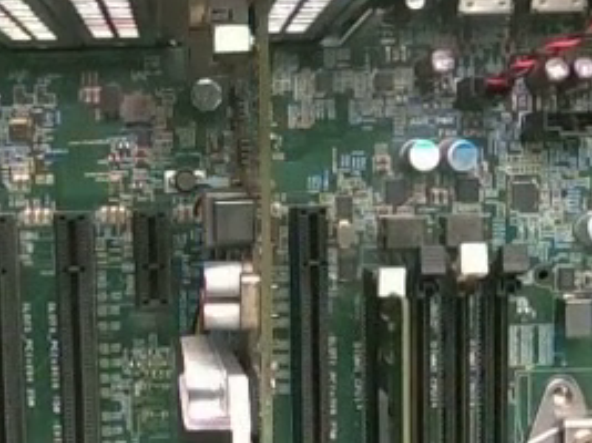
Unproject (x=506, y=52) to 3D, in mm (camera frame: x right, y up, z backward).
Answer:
(53, 44, -235)

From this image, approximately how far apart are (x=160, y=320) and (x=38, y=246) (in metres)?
0.038

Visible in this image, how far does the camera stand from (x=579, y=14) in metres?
0.229

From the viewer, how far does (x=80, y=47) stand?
0.221 m

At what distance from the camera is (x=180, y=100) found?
22.7cm

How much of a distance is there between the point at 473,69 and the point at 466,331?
0.068m

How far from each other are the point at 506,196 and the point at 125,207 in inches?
3.95

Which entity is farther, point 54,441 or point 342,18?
point 54,441

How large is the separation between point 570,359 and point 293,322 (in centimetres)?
7.5

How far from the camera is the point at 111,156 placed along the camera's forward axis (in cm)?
22.5

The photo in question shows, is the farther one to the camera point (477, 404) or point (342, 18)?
point (477, 404)

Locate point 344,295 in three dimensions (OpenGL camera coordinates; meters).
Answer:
(0.012, -0.020, -0.235)

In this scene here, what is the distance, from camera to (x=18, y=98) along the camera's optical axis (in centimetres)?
22.2

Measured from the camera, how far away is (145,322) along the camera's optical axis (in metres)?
0.229

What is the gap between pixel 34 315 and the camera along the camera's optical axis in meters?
0.224

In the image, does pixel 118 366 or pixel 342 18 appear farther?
pixel 118 366

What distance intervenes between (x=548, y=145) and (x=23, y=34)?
13.8cm

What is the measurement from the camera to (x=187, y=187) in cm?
22.6

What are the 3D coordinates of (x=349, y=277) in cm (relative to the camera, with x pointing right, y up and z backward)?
(1.3, -1.5, -23.4)

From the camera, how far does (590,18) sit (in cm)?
23.1

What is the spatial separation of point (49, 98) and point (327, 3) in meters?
0.081
